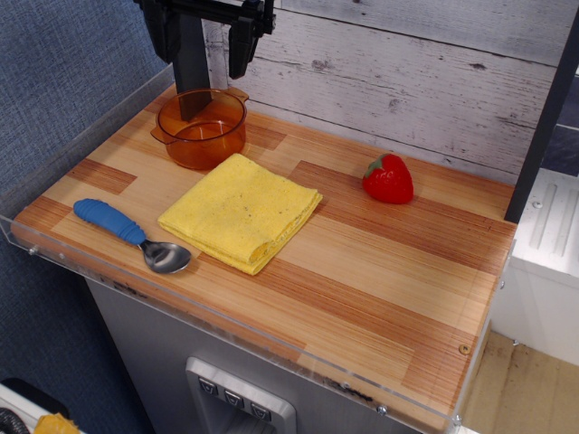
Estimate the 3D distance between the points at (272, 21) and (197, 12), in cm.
5.2
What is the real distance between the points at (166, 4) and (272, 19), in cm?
7.5
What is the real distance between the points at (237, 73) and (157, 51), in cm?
6.1
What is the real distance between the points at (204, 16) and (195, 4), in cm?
0.9
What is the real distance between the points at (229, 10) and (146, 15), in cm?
5.8
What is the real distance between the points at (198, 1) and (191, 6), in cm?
0.6
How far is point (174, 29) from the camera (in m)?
0.407
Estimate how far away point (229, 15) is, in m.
0.373
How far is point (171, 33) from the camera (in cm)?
40.4
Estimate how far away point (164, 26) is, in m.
0.387
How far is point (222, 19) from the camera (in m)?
0.377
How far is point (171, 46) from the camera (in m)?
0.411
